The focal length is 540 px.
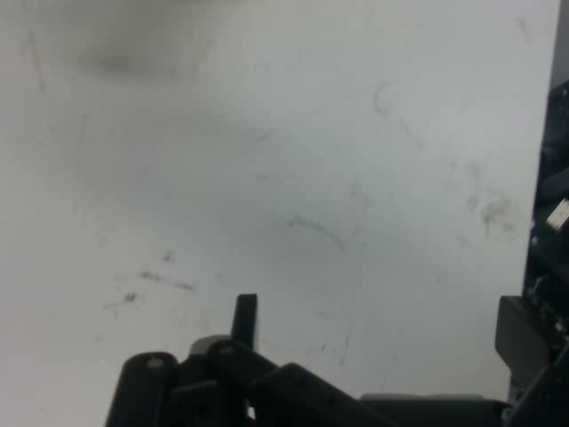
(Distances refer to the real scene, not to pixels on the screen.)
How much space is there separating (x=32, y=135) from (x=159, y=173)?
11.4 centimetres

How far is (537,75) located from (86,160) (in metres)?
0.407

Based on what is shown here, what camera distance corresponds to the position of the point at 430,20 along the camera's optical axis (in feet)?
1.630

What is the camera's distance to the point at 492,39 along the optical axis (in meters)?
0.494

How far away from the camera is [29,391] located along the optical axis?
0.440m

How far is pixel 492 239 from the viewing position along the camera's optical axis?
465 mm

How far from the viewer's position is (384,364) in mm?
448

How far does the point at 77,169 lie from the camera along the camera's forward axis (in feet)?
1.532

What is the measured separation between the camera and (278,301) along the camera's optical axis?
1.489 feet

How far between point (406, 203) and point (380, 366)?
0.140 meters

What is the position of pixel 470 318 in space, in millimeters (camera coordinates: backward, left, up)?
(-455, -156, -88)

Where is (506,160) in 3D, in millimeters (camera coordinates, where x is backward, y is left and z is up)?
(-476, -194, 46)

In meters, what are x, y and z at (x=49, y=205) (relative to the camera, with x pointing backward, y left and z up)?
(-0.462, 0.201, 0.007)

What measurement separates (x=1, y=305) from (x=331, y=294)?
0.898ft

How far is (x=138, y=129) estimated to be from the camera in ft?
1.551

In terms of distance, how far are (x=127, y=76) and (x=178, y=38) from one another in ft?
0.187

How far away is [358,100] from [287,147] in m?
0.077

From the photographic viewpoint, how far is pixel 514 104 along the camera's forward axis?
48.5 cm
